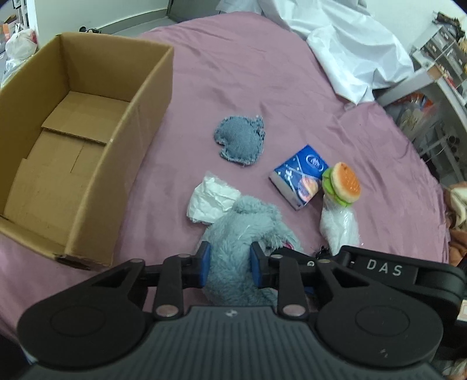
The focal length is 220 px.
If the camera photo were rotated 180 degrees, which side of the white packet located at (338, 224) would the fluffy grey-blue plush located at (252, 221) appear on: left or right? Format: JSON
Answer: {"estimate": "right"}
If the white packet located at (338, 224) were pushed a little toward the left edge of the frame, would it get farther from the centre? Format: JSON
Answer: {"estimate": "no"}
Pulled directly away from the camera, would the fluffy grey-blue plush lead the way ahead of the blue tissue pack? Format: JSON
Answer: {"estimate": "no"}
